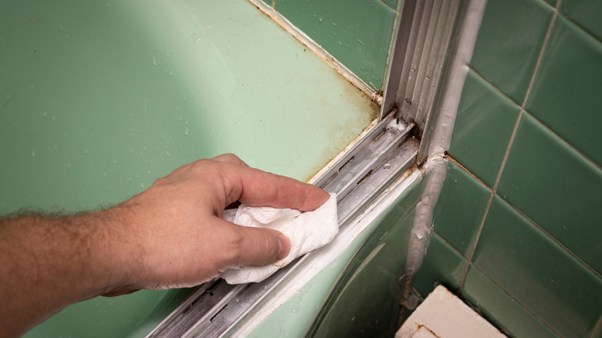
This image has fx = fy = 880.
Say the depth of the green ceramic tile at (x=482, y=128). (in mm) About 808 mm.
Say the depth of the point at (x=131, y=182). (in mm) About 1050 mm.
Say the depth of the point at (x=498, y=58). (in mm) About 746 mm.
